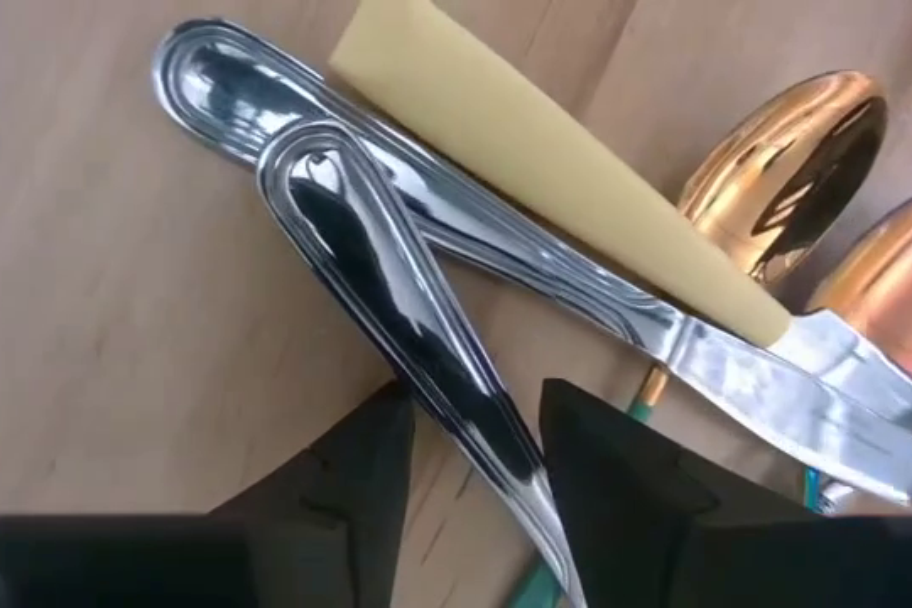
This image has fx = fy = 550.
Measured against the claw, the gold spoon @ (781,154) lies right.
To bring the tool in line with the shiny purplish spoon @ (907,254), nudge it right.
